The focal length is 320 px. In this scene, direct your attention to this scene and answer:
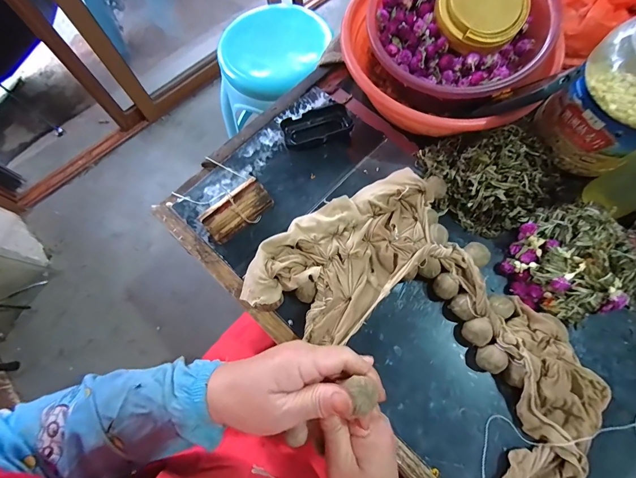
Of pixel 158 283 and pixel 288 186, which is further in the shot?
pixel 158 283

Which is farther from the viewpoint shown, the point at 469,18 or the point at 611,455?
the point at 469,18

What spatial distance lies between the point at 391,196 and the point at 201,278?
82.8 centimetres

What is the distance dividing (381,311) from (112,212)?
1.176 metres

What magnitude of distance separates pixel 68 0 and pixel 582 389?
4.908 feet

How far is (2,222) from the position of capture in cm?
100.9

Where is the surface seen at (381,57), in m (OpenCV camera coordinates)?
(0.087, -0.249, 0.437)

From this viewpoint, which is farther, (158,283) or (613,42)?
(158,283)

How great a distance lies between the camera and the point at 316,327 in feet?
1.224

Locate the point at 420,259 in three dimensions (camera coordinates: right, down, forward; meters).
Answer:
(0.126, 0.025, 0.393)

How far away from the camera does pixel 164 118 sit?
51.74 inches

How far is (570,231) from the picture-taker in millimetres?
400

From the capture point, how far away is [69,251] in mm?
1139

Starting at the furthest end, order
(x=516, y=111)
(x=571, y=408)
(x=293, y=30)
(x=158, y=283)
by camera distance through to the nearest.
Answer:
1. (x=158, y=283)
2. (x=293, y=30)
3. (x=516, y=111)
4. (x=571, y=408)

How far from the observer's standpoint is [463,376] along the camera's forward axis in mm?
383

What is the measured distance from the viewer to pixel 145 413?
9.92 inches

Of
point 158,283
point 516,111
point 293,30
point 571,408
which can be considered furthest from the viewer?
point 158,283

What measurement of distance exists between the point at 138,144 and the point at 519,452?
146.7 cm

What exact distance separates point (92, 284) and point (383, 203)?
3.726 feet

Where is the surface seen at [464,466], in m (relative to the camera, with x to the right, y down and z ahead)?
(0.162, 0.252, 0.352)

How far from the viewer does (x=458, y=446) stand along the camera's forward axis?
1.174 feet

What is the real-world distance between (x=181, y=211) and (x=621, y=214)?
0.617 metres

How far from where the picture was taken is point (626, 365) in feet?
1.265
